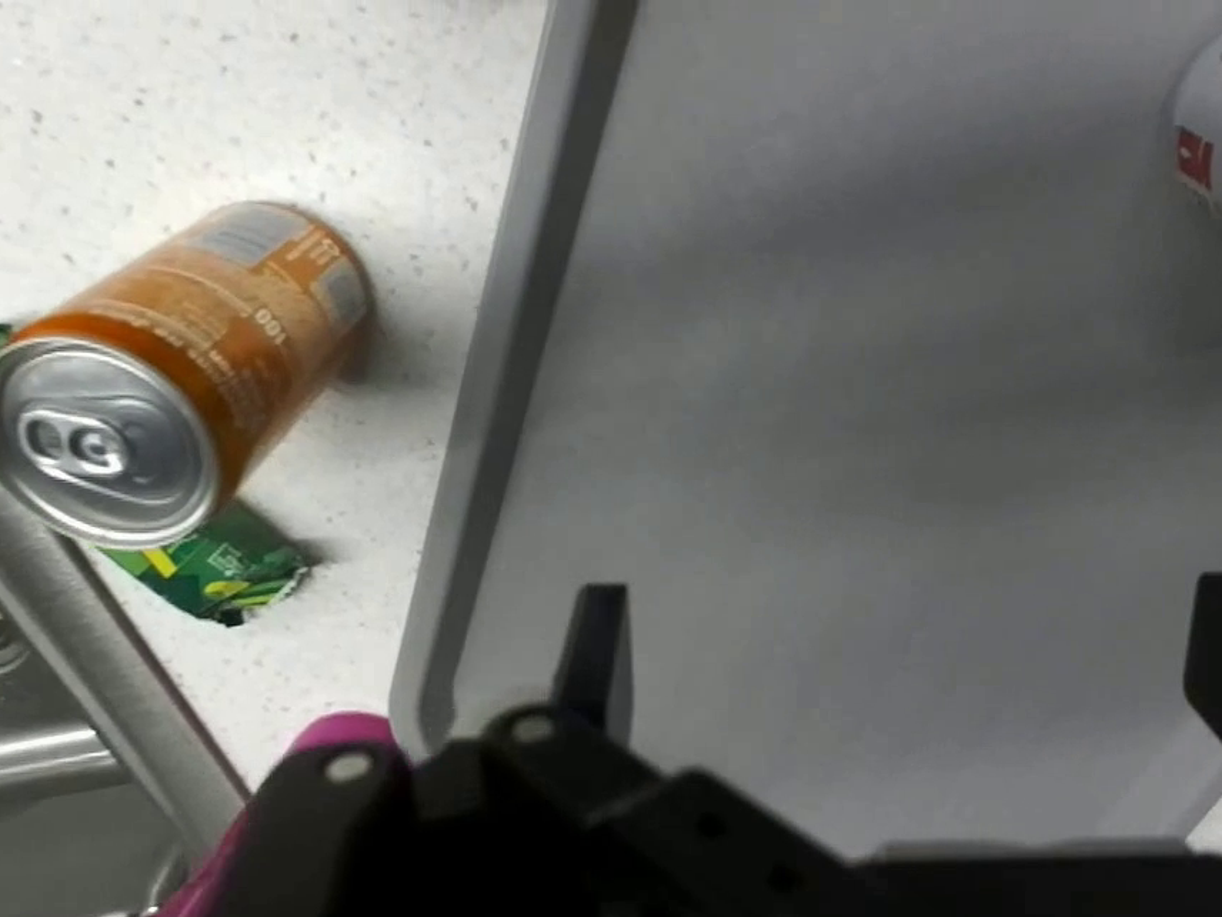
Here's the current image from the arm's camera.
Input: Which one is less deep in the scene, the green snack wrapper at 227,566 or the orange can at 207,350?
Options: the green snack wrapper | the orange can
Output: the orange can
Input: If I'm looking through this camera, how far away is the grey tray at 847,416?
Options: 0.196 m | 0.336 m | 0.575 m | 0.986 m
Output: 0.336 m
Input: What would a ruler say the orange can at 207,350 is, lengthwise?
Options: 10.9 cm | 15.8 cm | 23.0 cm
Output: 10.9 cm
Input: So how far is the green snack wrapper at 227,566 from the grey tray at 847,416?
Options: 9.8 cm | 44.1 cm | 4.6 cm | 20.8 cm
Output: 20.8 cm
